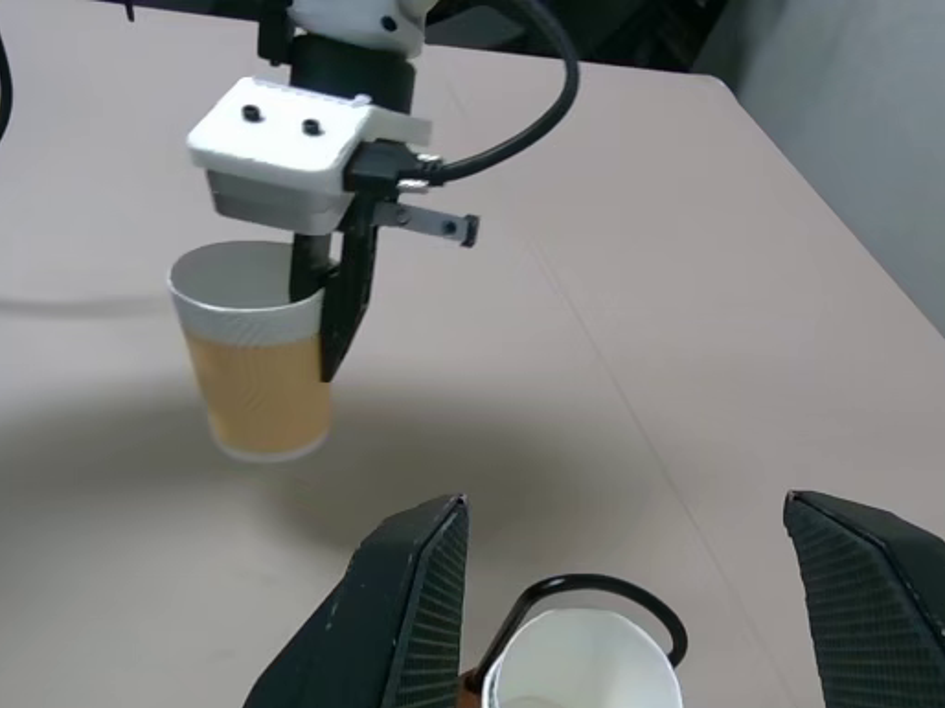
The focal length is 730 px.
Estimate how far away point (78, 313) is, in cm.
42.8
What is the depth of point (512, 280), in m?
0.55
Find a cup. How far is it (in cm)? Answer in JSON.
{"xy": [252, 341], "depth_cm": 29.1}
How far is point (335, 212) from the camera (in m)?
0.24
